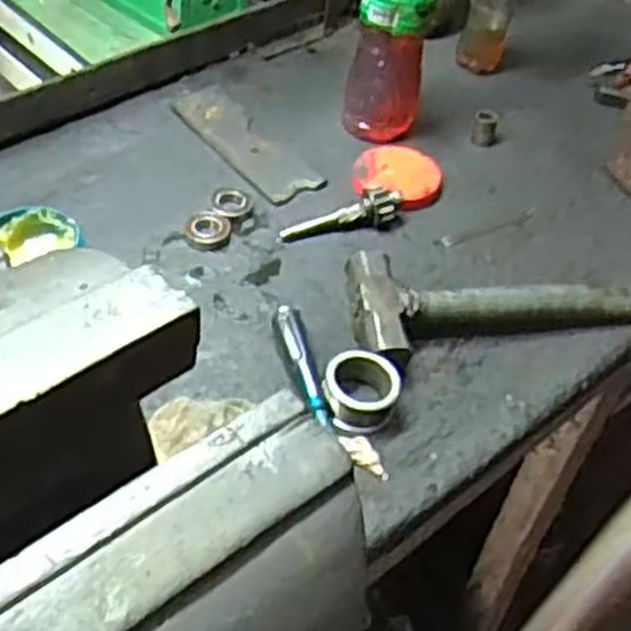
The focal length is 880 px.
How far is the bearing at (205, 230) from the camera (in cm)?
84.5
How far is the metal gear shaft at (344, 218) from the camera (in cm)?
84.6
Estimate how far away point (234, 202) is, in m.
0.88
